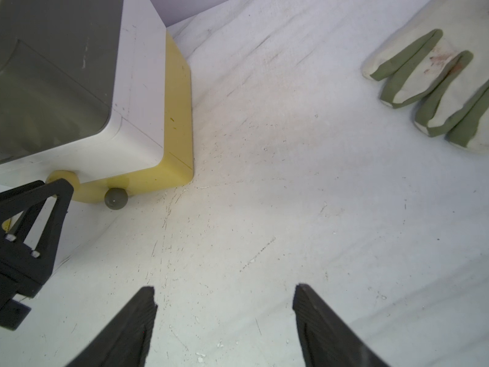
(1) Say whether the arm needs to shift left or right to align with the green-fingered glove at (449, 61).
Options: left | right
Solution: right
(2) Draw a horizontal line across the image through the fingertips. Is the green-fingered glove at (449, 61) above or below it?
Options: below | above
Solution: above
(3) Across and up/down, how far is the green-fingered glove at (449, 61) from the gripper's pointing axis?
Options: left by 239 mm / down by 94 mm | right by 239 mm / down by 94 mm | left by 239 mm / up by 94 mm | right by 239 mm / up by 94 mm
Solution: right by 239 mm / up by 94 mm
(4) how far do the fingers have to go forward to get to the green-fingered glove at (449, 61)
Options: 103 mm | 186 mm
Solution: 186 mm
